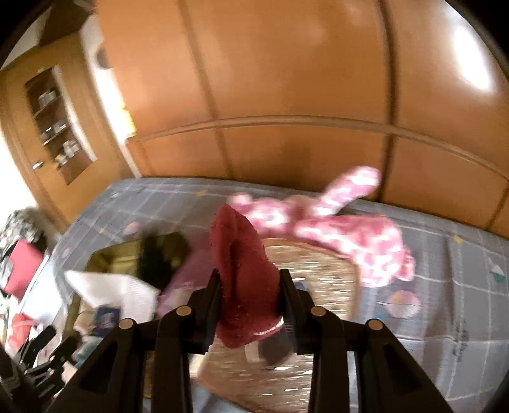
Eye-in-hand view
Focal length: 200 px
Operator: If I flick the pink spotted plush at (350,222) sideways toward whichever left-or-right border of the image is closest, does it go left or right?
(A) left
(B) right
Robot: B
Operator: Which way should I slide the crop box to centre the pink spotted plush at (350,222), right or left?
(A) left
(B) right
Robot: B
